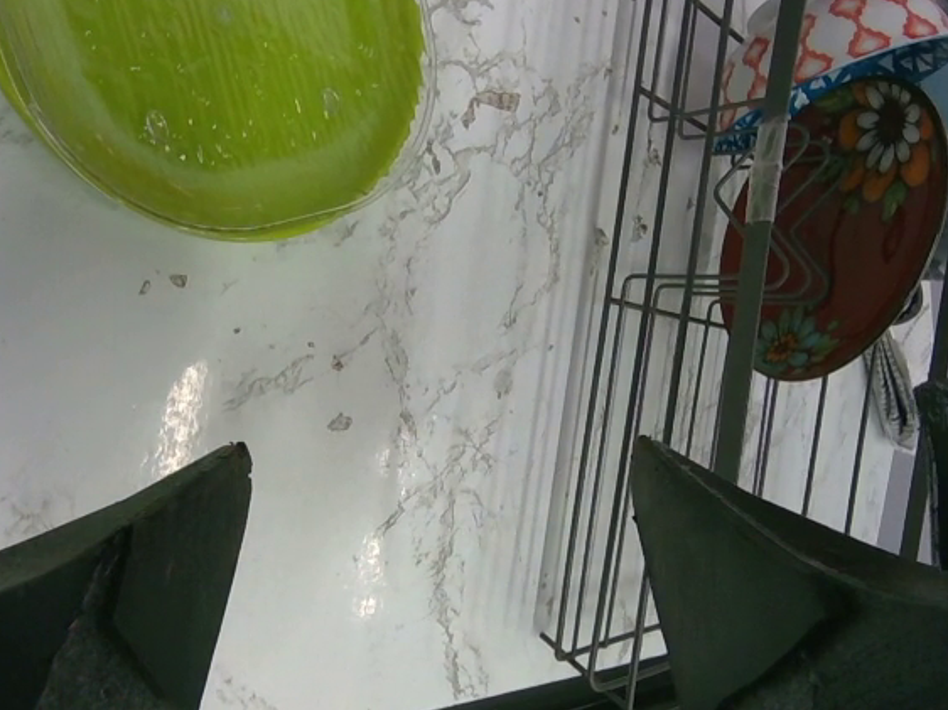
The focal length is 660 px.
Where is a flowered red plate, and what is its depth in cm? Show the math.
Pixel: (862, 196)
Endpoints: (835, 370), (881, 79)
Size in pixels = sqrt((881 - 835)^2 + (370 - 79)^2) = 295 px
Physical size ≈ 14.4 cm
Distance = focal length * physical size / size in pixels = 660 * 14.4 / 295 = 32.2 cm
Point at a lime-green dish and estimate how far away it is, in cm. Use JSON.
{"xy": [243, 103], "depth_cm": 23.1}
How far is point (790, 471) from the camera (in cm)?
54.9
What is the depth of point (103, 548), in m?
0.09
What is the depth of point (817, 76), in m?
0.30
